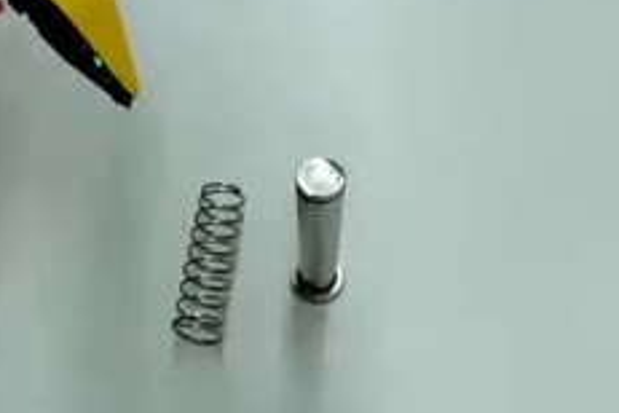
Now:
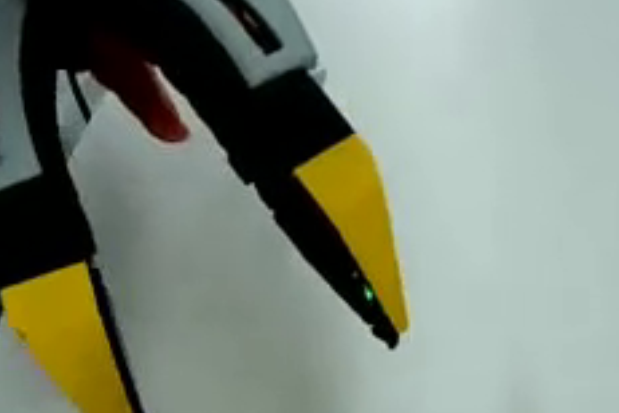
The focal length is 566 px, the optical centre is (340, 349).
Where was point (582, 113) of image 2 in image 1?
out of view
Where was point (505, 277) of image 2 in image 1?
[299, 84]
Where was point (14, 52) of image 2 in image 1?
out of view
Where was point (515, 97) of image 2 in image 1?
out of view
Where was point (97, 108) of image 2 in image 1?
out of view
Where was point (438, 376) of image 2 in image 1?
[224, 174]
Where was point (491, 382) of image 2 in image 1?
[278, 174]
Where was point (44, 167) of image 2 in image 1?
out of view
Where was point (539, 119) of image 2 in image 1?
out of view
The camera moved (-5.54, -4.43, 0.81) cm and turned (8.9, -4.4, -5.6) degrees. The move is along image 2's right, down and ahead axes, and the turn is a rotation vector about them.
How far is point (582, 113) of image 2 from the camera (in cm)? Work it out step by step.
Match in image 1: out of view, so can't triangulate
Estimated depth ≈ 26.2 cm
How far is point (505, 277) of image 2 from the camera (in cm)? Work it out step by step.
Match in image 1: (299, 84)
Lens distortion: too large to triangulate
Estimated depth ≈ 21.3 cm
